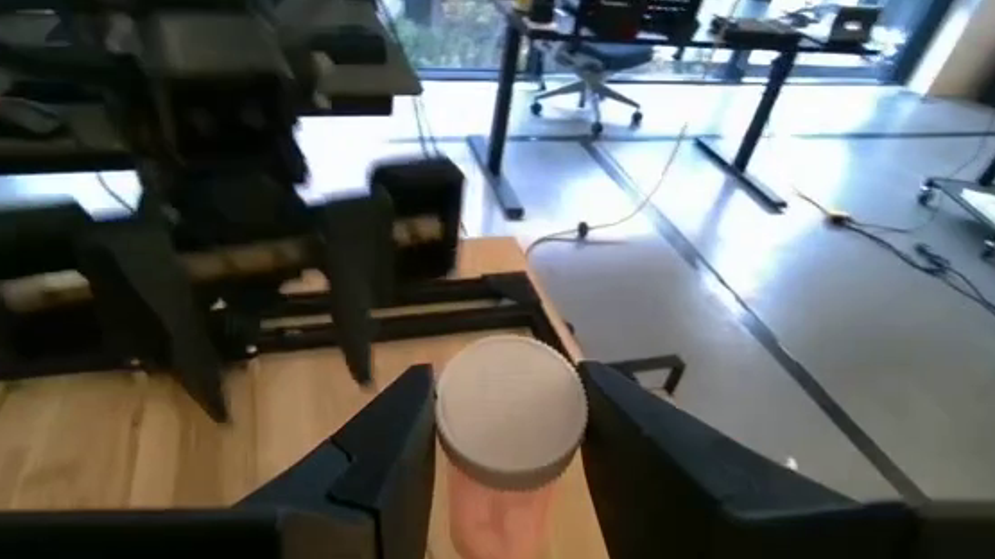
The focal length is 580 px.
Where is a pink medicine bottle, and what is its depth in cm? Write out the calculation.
Pixel: (511, 395)
Edges: (449, 462), (578, 445)
Span in the image = √((578 − 449)² + (462 − 445)²) = 130 px
Physical span ≈ 2.1 cm
Distance = focal length × physical span / span in the image = 580 × 2.1 / 130 = 9.4 cm
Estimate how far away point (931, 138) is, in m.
3.821
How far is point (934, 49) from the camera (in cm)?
437.8
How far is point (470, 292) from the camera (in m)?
0.701
